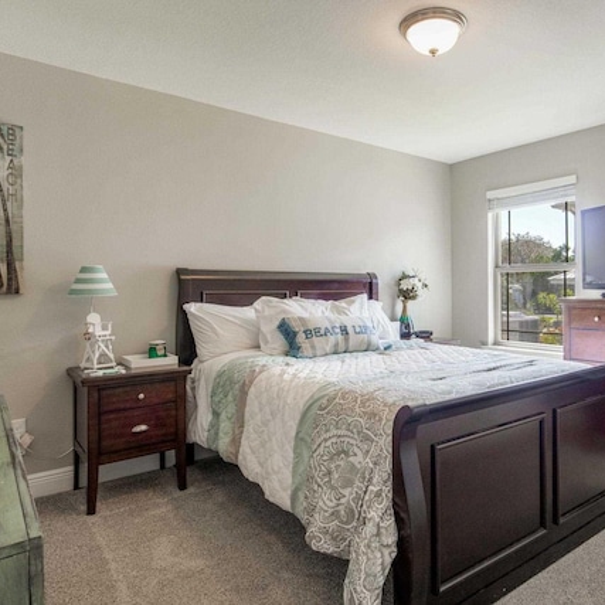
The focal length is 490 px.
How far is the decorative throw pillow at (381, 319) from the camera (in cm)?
383.0
